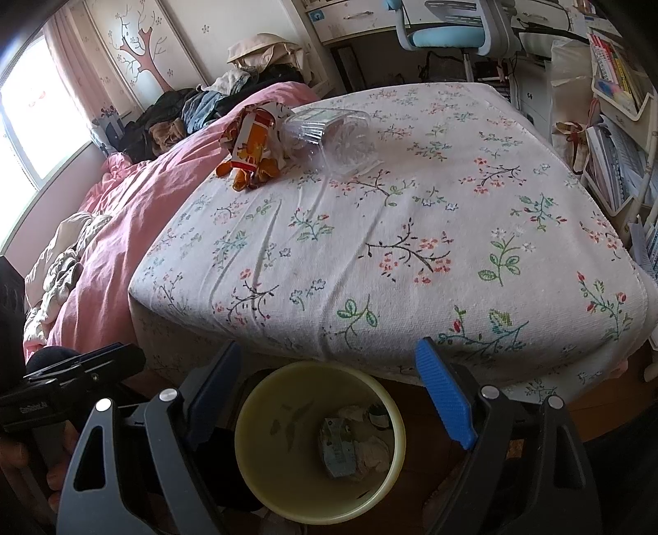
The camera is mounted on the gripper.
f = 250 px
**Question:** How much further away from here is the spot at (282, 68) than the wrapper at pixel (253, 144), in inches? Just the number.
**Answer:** 21.4

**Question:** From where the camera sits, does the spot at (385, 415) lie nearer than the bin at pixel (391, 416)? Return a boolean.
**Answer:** False

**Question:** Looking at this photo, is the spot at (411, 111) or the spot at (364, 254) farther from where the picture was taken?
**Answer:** spot at (411, 111)

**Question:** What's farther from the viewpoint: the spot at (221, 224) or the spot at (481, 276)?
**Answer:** spot at (221, 224)

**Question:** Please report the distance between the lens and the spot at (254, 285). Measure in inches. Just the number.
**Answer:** 6.8

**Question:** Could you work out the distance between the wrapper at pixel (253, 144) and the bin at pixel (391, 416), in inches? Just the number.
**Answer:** 13.6

